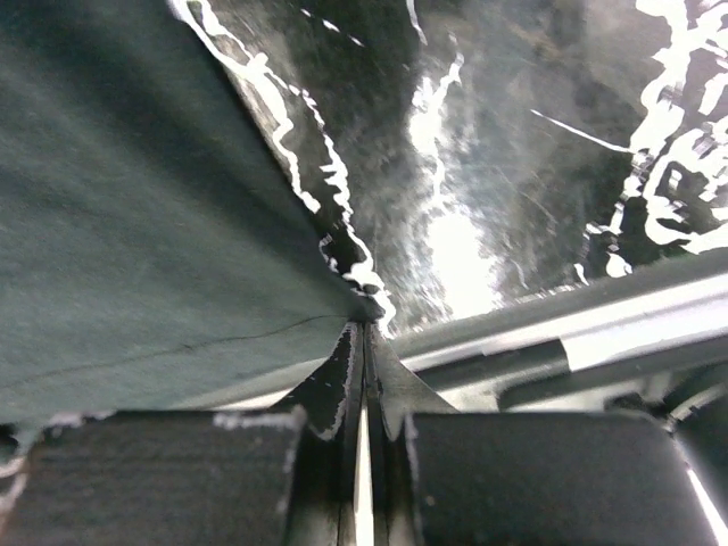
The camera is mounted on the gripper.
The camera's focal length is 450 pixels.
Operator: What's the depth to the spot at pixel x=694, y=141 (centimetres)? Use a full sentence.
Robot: The depth of the spot at pixel x=694, y=141 is 11.7 cm.
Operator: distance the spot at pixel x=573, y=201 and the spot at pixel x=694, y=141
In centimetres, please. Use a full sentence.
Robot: The spot at pixel x=573, y=201 and the spot at pixel x=694, y=141 sit about 3.3 cm from each other.
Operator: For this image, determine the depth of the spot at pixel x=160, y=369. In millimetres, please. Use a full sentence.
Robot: In camera coordinates, the spot at pixel x=160, y=369 has a depth of 170 mm.
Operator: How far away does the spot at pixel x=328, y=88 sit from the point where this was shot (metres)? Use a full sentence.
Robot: Looking through the camera, the spot at pixel x=328, y=88 is about 0.102 m away.
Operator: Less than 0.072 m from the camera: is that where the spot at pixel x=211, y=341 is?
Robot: No.
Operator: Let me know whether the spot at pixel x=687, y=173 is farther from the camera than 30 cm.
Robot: No.
